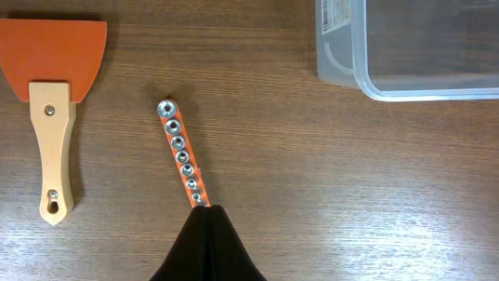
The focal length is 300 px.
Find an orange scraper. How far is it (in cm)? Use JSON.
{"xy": [49, 51], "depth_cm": 25.8}
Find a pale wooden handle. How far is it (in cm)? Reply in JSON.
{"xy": [52, 107], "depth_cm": 26.2}
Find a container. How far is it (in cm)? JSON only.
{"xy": [411, 0], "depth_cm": 27.3}
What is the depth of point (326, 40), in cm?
24.9
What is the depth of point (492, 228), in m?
0.298
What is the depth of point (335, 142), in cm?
28.6
